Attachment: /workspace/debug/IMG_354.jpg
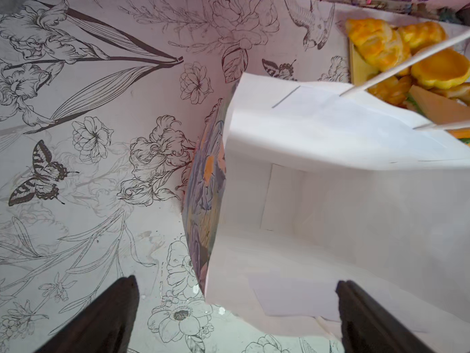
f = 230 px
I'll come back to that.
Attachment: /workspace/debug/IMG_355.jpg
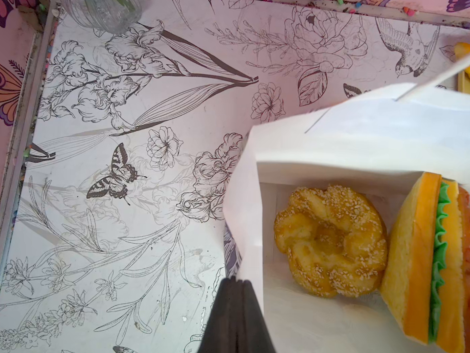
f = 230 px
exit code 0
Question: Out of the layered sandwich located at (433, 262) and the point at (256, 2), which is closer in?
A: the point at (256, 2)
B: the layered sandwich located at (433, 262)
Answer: B

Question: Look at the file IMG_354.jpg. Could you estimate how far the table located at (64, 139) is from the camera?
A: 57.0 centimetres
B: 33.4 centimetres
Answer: B

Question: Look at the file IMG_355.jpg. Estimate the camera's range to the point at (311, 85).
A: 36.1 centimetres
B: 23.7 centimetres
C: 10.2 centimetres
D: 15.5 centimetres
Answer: A

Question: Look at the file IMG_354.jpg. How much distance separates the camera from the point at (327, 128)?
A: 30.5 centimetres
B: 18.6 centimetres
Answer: B

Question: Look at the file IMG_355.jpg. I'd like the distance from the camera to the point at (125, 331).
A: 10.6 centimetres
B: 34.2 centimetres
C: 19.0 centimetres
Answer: B

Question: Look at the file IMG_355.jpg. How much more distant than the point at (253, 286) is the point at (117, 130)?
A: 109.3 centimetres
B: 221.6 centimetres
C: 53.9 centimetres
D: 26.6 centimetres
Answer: D

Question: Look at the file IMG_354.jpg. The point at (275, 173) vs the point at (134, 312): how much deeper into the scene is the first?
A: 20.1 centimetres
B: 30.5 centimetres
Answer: B

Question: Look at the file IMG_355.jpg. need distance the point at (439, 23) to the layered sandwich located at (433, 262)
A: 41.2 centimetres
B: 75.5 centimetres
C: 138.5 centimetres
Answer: A

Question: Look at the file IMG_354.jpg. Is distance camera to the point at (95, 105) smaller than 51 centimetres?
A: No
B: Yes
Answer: B

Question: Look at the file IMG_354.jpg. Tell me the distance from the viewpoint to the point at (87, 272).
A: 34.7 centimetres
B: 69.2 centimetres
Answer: A

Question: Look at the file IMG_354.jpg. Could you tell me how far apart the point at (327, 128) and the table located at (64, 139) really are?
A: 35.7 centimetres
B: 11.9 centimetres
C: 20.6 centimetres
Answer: A

